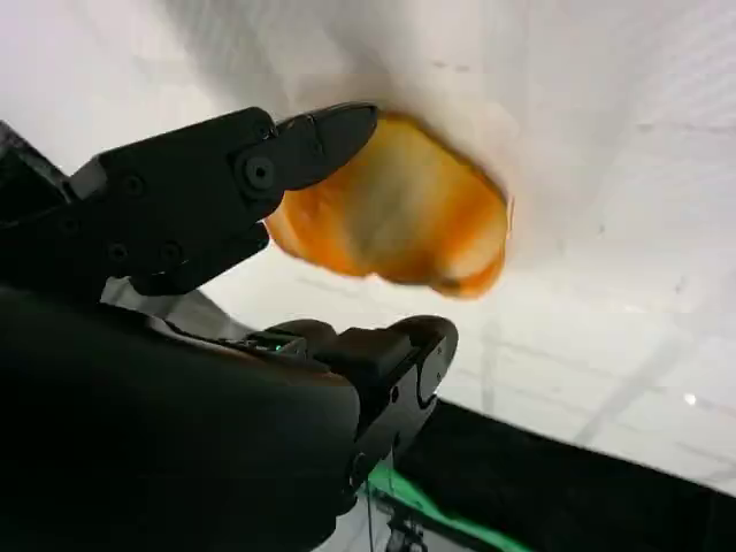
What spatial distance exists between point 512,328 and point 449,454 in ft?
1.519

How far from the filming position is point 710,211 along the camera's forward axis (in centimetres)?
13.4

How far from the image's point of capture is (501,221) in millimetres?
157

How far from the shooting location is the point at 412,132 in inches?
5.79

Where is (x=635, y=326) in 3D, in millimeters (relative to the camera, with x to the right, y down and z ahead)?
(120, 21, 201)

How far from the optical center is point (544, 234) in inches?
6.81

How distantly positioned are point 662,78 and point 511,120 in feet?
0.130

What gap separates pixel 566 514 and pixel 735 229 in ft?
1.958

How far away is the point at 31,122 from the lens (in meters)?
0.295

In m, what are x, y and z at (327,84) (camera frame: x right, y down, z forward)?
(-0.014, -0.068, 0.155)

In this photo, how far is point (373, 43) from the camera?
0.133m

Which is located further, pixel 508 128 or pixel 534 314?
pixel 534 314

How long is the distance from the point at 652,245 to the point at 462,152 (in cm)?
7.4

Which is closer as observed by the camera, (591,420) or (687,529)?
(591,420)

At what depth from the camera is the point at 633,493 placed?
0.609 metres

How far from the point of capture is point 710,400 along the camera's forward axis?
0.231 metres

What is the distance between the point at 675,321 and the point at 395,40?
159mm

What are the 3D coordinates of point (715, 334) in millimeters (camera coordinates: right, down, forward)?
(143, 22, 183)

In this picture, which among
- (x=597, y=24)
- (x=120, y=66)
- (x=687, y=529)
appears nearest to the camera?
(x=597, y=24)

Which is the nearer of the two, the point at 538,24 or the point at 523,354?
the point at 538,24

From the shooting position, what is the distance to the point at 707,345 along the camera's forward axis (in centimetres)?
19.2

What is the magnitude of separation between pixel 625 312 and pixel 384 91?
14.0cm

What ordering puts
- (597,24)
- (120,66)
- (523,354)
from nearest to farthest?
(597,24)
(120,66)
(523,354)
